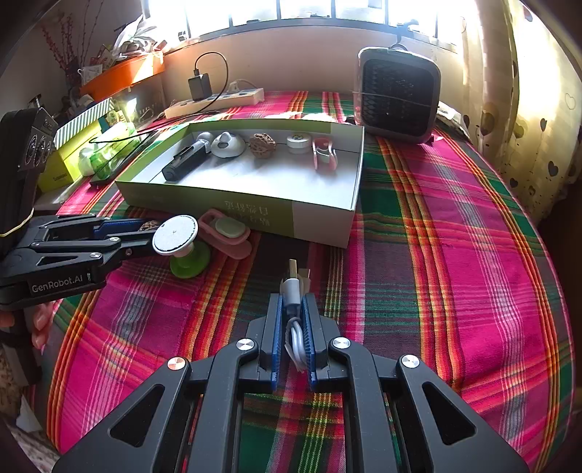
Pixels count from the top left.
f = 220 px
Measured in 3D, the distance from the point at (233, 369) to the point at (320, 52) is 64 cm.
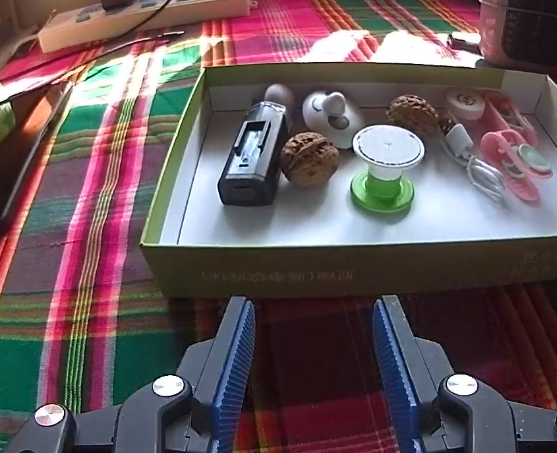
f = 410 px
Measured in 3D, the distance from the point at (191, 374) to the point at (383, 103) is 22 cm.
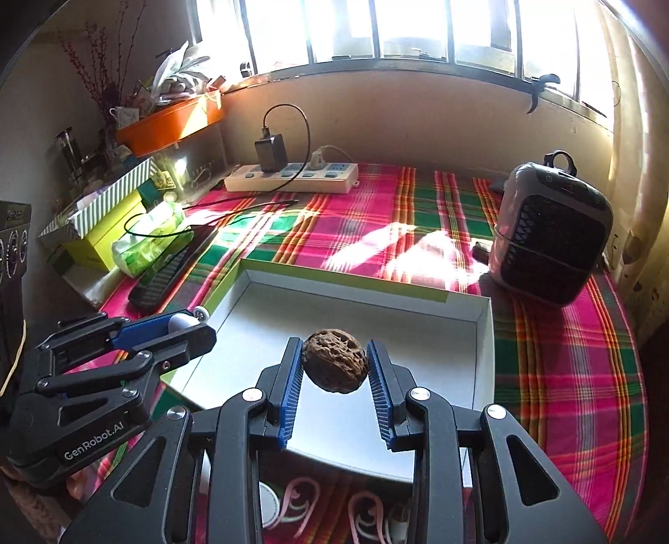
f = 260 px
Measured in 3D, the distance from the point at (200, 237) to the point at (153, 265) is 8 cm.
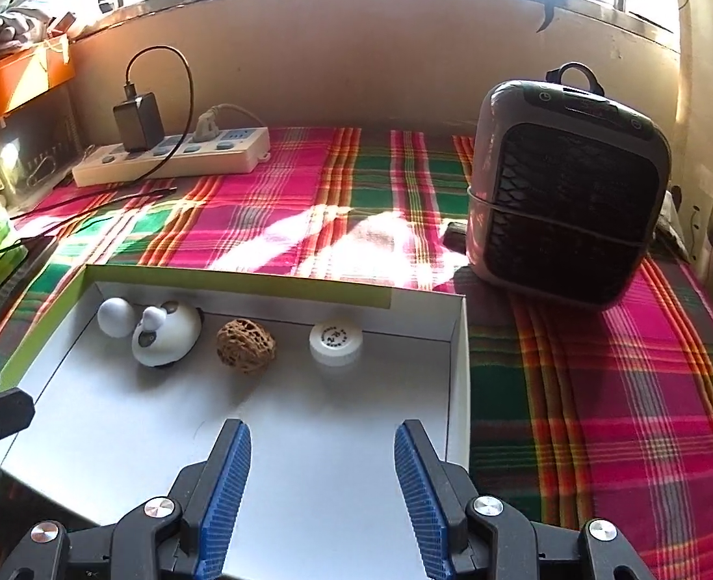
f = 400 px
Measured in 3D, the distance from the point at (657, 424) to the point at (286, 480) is 21 cm.
